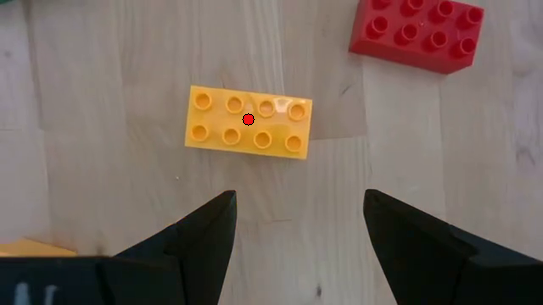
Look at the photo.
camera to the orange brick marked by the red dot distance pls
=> 0.137 meters
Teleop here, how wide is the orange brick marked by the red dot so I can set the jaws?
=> 0.030 meters
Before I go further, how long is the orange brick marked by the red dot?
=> 0.062 meters
